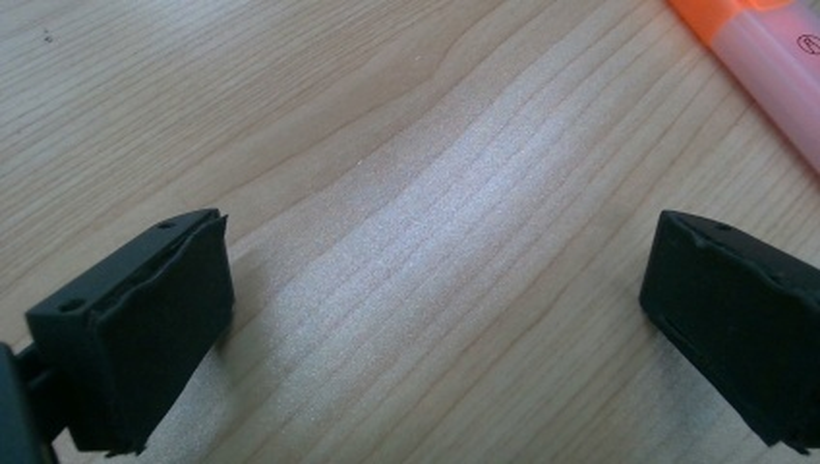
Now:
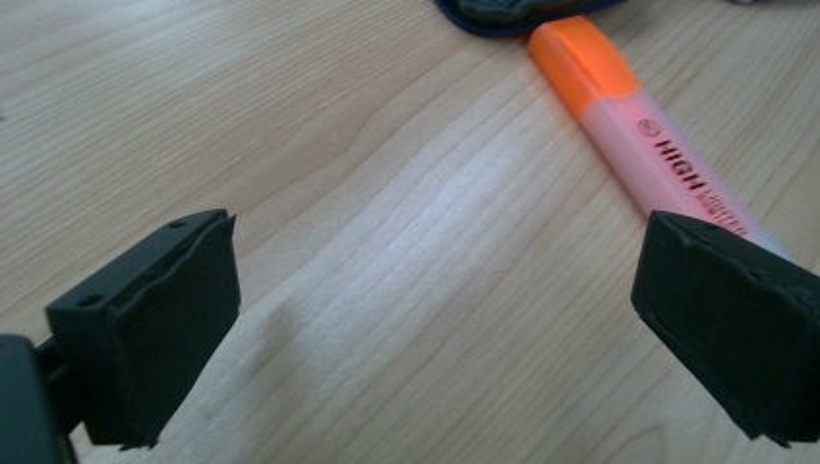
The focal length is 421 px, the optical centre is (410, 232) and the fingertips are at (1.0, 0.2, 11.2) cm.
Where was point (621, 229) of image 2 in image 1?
[768, 169]
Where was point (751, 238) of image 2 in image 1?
out of view
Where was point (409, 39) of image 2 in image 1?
out of view
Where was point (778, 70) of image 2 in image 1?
out of view
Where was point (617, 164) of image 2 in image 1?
[760, 92]
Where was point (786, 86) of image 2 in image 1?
out of view
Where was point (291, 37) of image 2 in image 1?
out of view
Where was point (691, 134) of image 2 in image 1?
out of view
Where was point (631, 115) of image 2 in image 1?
[787, 29]
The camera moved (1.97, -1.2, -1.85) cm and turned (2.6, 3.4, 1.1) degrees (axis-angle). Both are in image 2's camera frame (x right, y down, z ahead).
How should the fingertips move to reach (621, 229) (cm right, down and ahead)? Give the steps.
Same point in image 1: (768, 169)
Lens distortion: small
With the camera's turn undone = (768, 169) rotated by (-2.6, -3.4, -1.1) degrees = (724, 185)
Shift in x = 724 - 621 = 103 px
Pixels from centre = 724 - 410 = 314 px
Depth = (focal length * move right - pixels from centre * move ahead) / shift = (421 * 1.97 - 314 * (-1.85)) / 103 = (829.37 - (-580.9)) / 103 = 1410.27 / 103 = 13.7 cm
Right of the camera = (x - centre x) * depth / focal length = (621 - 410) * 13.7 / 421 = 6.9 cm
Down from the camera = (y - centre y) * depth / focal length = (229 - 232) * 13.7 / 421 = -0.1 cm
Offset = (right, down, depth) - fingertips = (6.9, -0.1, 13.7) - (1.0, 0.2, 11.2) = (5.9, -0.3, 2.5) cm
If I closed now, would that point be between the fingertips? no
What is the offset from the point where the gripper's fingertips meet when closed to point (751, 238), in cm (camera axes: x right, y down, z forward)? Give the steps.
Same point in image 1: out of view, so can't triangulate
Estimated depth ~ 12.2 cm
Right of the camera = (x - centre x) * depth / focal length = (751 - 410) * 12.2 / 421 = 9.9 cm
Down from the camera = (y - centre y) * depth / focal length = (238 - 232) * 12.2 / 421 = 0.2 cm
Offset = (right, down, depth) - fingertips = (9.9, 0.2, 12.2) - (1.0, 0.2, 11.2) = (8.9, 0.0, 1.0) cm
If I closed now, would that point be between the fingertips? no
